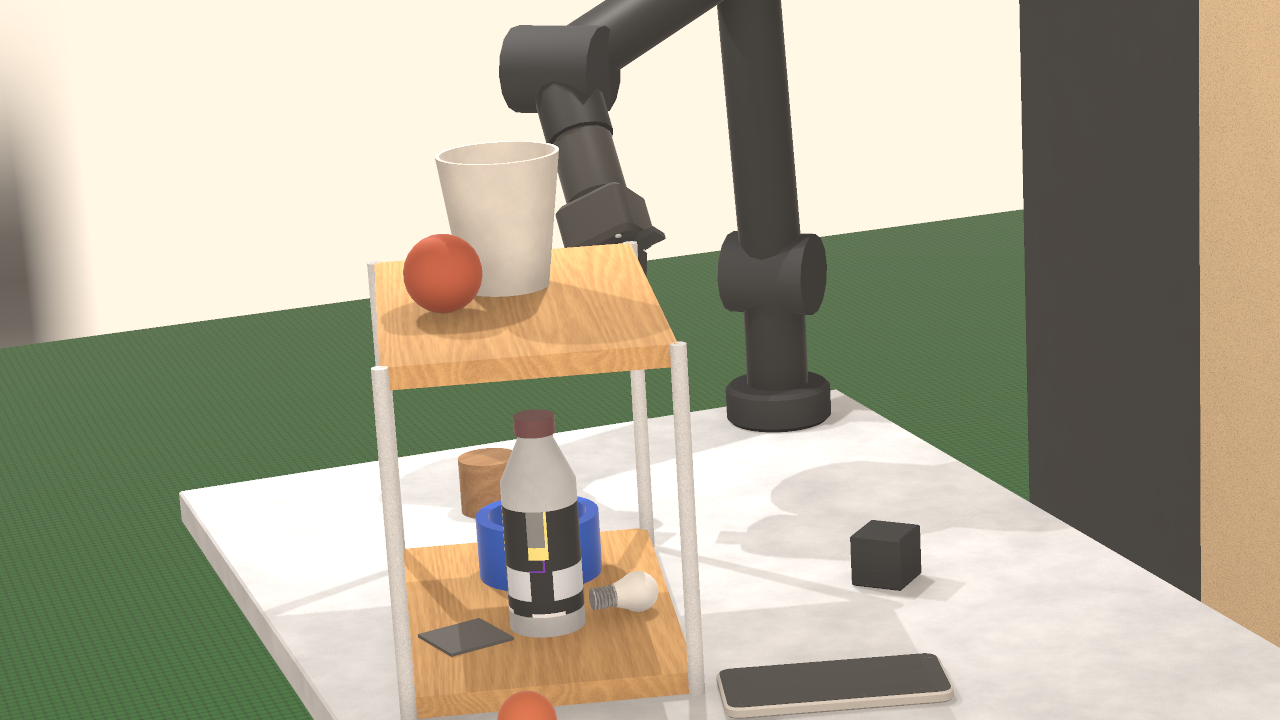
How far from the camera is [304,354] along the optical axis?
6.234 m

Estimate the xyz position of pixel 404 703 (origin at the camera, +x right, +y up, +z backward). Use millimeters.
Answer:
(-162, -236, -1881)

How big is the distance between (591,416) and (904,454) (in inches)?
126.38

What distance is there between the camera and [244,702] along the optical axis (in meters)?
4.196

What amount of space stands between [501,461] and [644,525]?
0.534ft

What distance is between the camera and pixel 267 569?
2.214 meters

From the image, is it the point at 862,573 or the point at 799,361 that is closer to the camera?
the point at 862,573

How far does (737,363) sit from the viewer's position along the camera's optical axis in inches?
234.11

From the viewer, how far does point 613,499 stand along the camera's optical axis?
234.1cm

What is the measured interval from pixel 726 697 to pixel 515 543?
0.204 m

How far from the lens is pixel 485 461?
230.8 cm

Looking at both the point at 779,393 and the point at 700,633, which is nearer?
the point at 700,633

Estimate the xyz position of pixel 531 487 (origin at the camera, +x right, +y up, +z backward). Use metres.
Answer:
(-0.078, -0.091, -1.956)

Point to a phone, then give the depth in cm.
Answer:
(834, 685), 188.4 cm

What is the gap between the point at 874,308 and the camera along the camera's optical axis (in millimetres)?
6348

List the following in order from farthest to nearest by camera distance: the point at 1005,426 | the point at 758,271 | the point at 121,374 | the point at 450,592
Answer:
the point at 121,374, the point at 1005,426, the point at 758,271, the point at 450,592

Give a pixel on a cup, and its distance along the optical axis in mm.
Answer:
(503, 210), 1975 mm

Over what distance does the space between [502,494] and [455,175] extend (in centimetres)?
23.3

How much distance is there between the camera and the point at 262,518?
2.345 metres
